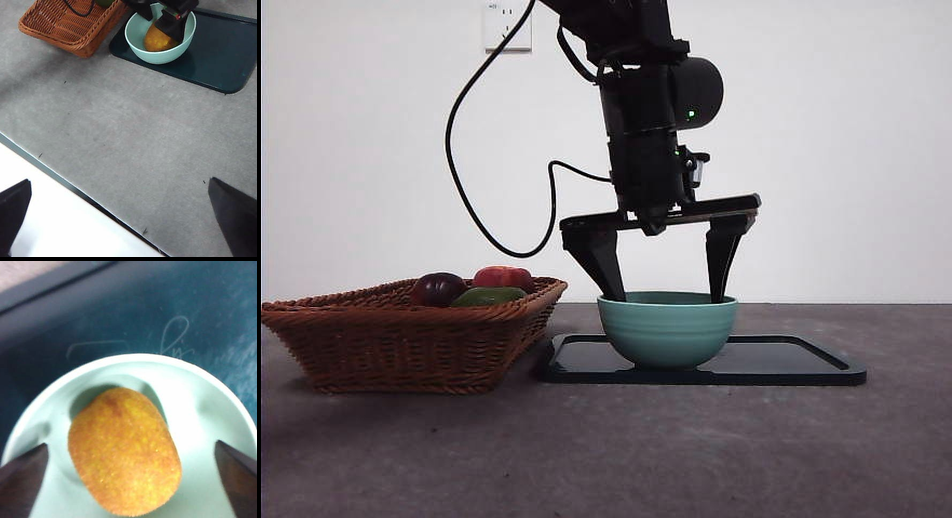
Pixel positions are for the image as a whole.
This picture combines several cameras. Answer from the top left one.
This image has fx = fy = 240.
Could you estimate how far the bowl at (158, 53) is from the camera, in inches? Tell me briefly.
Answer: That's 15.4 inches.
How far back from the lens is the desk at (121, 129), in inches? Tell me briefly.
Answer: 16.0 inches or so.
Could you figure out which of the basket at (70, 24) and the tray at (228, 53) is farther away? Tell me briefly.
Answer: It would be the basket.
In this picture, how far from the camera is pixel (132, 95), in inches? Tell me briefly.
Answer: Roughly 17.1 inches from the viewpoint.
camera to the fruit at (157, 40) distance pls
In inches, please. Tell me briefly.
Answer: Depth: 16.5 inches.
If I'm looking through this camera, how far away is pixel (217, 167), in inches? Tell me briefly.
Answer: It's about 13.7 inches away.
